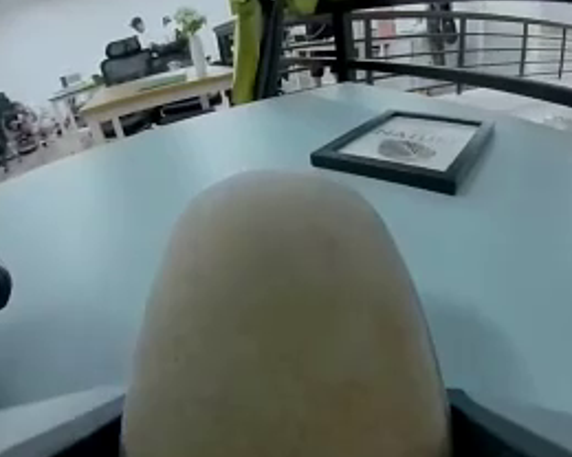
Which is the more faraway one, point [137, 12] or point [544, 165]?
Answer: point [137, 12]
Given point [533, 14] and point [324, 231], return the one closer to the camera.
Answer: point [324, 231]
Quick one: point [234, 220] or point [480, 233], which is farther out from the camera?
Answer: point [480, 233]
